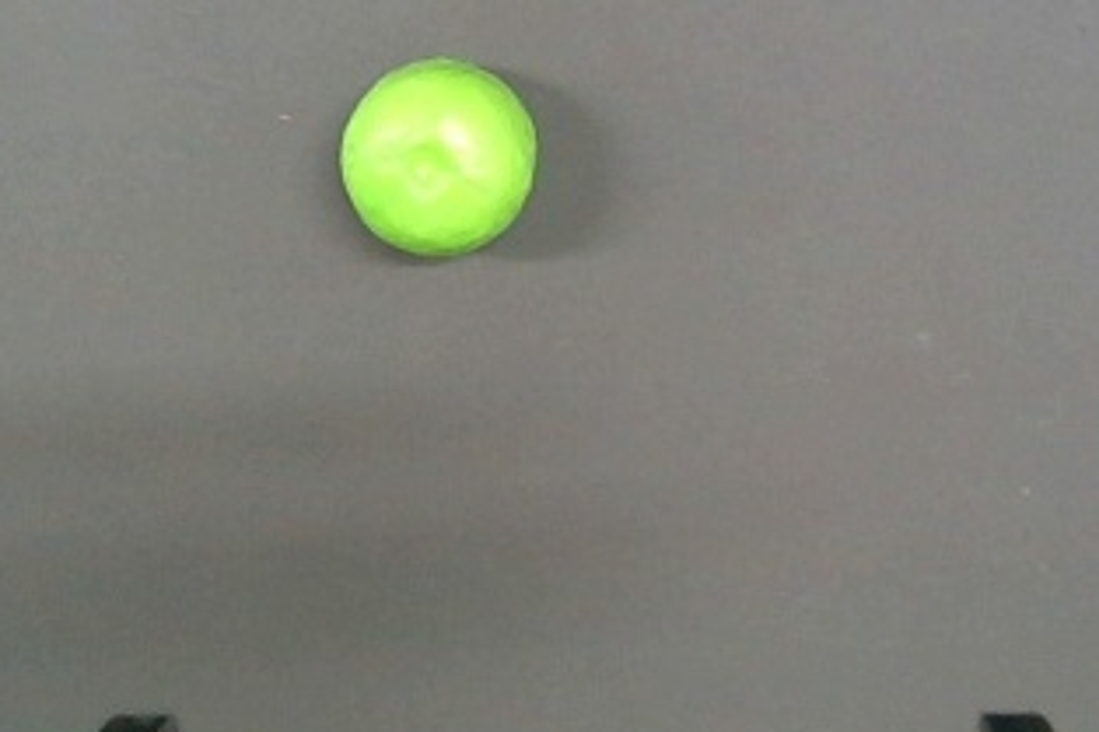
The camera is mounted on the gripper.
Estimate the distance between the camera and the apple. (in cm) Estimated at 50.5cm.
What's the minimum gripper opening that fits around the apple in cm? I'd say 7.6cm.
